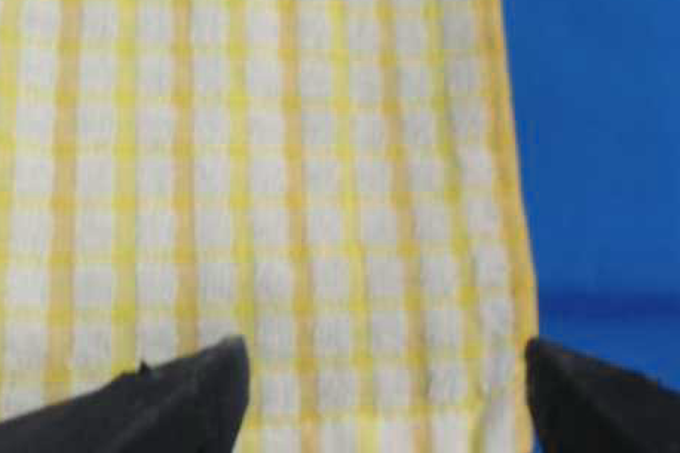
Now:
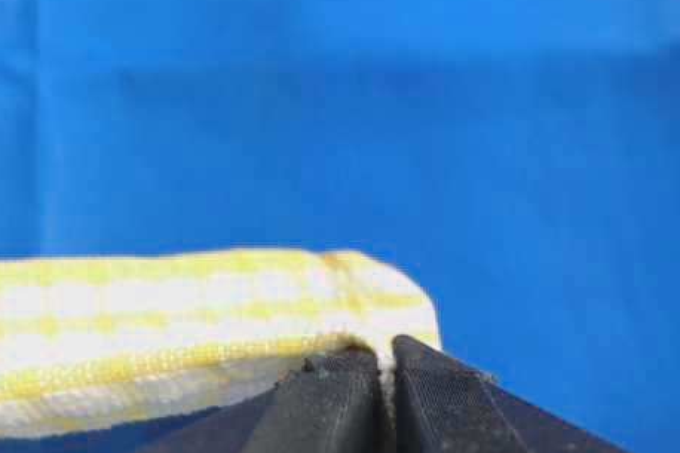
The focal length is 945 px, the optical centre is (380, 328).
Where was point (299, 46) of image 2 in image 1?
out of view
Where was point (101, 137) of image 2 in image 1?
out of view
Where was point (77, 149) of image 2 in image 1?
out of view
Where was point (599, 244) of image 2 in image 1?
out of view
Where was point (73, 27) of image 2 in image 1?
out of view
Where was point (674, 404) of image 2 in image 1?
out of view
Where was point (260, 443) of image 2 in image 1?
on the gripper
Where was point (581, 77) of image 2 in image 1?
out of view
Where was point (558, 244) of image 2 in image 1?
out of view
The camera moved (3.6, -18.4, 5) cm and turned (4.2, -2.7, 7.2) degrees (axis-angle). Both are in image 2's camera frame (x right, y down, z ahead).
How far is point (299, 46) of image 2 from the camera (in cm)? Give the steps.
Same point in image 1: out of view, so can't triangulate
Depth: about 28.1 cm
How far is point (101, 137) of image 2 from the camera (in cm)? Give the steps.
Same point in image 1: out of view, so can't triangulate
Depth: about 26.2 cm
